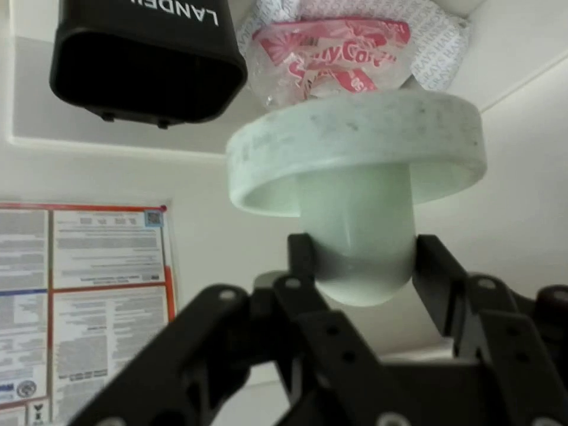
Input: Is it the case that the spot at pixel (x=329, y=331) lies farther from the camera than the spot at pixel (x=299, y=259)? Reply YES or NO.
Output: NO
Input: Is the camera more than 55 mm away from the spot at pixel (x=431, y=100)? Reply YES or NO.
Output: YES
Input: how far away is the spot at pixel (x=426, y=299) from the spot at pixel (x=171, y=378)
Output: Approx. 100 mm
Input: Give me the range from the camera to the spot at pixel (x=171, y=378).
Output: Approx. 87 mm
